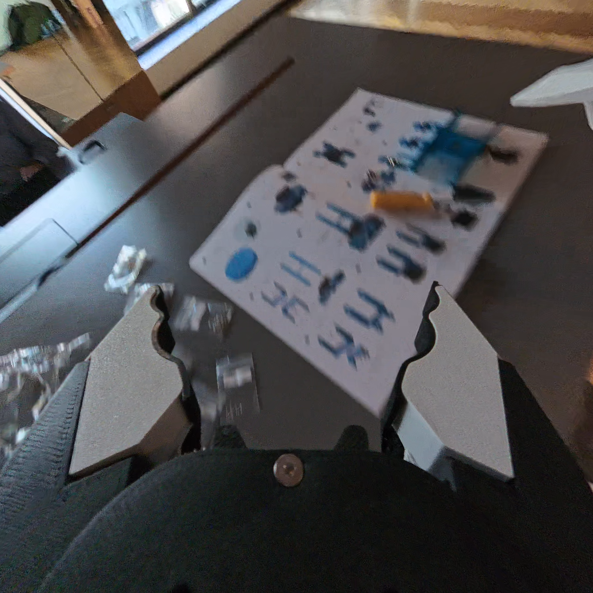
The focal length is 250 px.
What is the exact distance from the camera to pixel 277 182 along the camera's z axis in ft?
1.127

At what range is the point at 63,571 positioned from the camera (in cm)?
3.9

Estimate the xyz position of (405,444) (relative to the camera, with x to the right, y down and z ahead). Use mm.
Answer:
(30, 41, 68)

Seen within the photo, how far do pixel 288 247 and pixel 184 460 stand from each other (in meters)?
0.274

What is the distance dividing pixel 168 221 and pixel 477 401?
0.413 m

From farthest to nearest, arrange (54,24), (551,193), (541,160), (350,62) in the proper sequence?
1. (54,24)
2. (350,62)
3. (541,160)
4. (551,193)

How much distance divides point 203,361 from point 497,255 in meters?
0.344

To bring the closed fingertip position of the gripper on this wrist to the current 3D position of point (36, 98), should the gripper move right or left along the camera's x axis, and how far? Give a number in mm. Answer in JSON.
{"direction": "left", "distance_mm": 2085}

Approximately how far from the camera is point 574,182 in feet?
0.962

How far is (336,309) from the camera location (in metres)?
0.271

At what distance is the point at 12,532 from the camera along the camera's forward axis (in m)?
0.046

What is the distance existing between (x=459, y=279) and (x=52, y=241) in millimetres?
574

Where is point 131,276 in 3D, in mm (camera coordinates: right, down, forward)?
(-225, -28, 340)

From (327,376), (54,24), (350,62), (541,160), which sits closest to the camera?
(327,376)

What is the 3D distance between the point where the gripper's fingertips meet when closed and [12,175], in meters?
2.191

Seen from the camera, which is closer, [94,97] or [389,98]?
[389,98]

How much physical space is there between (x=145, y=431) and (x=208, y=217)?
0.348m

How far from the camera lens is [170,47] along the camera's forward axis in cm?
262.4

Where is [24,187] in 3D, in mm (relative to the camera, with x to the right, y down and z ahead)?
(-1154, -462, 1056)

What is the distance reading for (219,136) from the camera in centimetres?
43.8

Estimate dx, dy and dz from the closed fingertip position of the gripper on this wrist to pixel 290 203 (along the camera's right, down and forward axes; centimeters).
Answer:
(-0.7, -10.7, 17.4)

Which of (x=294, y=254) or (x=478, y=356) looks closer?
(x=478, y=356)

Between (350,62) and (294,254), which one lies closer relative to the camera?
(294,254)

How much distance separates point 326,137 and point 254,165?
4.81 inches

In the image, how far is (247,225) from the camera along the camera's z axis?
33.1 cm

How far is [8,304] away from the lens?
1.163 ft

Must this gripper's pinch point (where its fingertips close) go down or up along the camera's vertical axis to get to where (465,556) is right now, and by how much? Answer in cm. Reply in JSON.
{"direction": "down", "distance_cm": 5.6}
